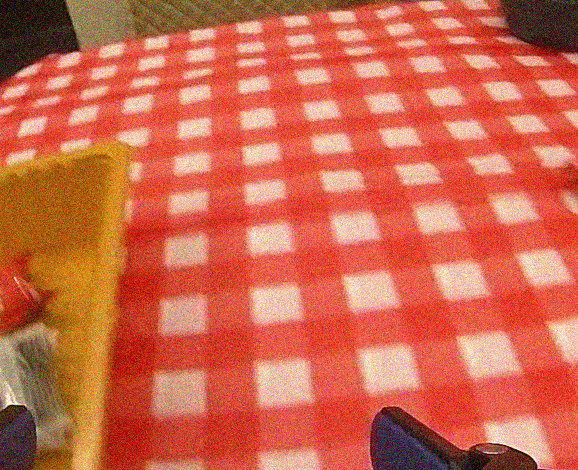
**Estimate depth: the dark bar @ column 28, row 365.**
roughly 304 millimetres

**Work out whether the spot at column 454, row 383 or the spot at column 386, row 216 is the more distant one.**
the spot at column 386, row 216

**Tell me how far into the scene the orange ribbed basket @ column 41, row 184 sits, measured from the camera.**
roughly 387 millimetres

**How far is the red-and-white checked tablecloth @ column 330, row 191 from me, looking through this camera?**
roughly 428 millimetres

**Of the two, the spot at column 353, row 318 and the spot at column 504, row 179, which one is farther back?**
the spot at column 504, row 179

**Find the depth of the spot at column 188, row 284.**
roughly 377 millimetres

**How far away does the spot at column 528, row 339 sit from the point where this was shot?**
roughly 317 millimetres

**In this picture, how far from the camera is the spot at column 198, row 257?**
roughly 394 millimetres

